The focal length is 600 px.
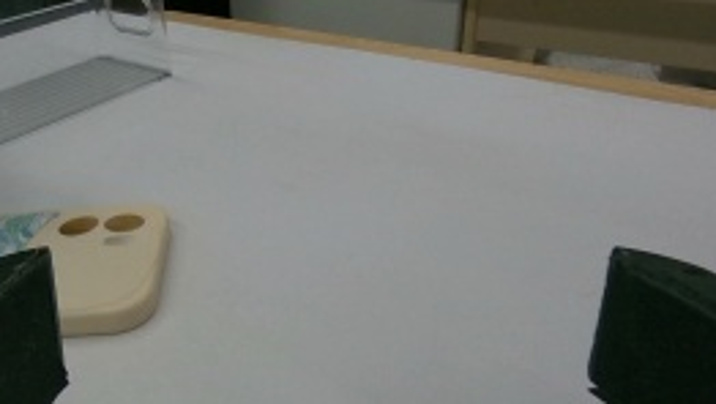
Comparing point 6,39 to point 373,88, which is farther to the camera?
point 373,88

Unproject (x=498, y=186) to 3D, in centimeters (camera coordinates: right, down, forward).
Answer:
(6.9, -0.7, 31.5)

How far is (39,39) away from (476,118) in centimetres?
28.3

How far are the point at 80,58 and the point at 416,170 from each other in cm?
24.5

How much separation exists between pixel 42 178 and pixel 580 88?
1.156ft

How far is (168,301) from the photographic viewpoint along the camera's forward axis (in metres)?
0.231

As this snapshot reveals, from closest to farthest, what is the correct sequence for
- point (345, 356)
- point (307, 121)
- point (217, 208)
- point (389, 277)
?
point (345, 356)
point (389, 277)
point (217, 208)
point (307, 121)

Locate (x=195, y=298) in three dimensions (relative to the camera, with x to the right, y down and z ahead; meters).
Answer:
(-0.066, 0.039, 0.233)

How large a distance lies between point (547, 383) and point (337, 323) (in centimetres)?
7.4

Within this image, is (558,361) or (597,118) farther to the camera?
(597,118)

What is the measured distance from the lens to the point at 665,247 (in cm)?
27.2

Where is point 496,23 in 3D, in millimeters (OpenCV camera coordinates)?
(328, -435, 1540)

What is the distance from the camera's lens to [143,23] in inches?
16.95

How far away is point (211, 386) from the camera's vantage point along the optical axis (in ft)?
0.638

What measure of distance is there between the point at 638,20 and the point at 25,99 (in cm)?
135.2

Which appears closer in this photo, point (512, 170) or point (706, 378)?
point (706, 378)

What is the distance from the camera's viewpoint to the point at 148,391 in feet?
0.628

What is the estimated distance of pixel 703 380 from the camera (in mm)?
80

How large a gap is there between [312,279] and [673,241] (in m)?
0.157

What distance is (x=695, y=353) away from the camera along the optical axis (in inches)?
3.20

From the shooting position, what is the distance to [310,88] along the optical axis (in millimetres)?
437

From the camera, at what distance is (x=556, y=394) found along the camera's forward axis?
7.86 inches

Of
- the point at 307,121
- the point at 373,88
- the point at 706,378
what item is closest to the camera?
the point at 706,378
